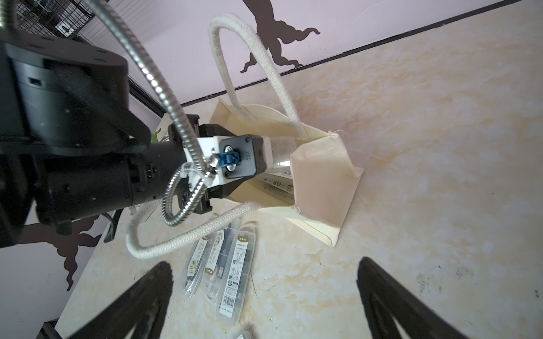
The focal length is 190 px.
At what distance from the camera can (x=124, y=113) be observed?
142mm

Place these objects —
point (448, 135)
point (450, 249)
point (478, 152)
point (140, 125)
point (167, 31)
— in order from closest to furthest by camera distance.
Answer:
1. point (140, 125)
2. point (450, 249)
3. point (478, 152)
4. point (448, 135)
5. point (167, 31)

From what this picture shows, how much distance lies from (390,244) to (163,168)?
292 millimetres

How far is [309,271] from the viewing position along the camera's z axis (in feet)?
0.934

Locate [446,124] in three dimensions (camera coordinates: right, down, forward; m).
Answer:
(0.274, -0.055, 0.286)

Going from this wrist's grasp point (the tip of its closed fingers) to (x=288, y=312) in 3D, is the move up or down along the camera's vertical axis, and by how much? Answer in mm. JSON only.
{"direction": "down", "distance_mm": 150}

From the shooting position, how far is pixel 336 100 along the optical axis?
1.332 feet

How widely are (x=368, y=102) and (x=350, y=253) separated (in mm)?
262

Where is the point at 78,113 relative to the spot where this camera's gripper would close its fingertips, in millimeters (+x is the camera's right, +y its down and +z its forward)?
(-126, -82, 32)

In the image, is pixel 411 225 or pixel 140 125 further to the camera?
pixel 411 225

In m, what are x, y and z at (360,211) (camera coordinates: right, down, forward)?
(0.145, 0.069, 0.288)

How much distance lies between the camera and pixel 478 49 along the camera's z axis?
31.4 cm

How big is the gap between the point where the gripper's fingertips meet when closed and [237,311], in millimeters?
260

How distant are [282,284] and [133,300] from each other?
27.1 cm

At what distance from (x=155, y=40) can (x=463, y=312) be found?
32.68 inches

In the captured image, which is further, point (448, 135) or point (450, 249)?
point (448, 135)

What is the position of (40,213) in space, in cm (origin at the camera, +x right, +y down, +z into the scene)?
(-15.7, 3.3, 13.3)

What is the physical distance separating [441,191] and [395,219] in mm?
67

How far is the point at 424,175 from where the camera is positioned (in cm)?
27.0

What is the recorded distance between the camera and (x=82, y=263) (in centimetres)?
61.6

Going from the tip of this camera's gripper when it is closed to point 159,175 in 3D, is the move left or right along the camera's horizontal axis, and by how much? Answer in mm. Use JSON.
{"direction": "left", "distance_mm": 104}

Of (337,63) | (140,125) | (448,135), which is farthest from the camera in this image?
(337,63)

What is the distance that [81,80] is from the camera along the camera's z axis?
0.119 meters

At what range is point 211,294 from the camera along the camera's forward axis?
32.8 cm

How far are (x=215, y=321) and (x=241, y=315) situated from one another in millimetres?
51

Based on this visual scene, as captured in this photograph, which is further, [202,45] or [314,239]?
[202,45]

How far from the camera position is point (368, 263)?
0.090 m
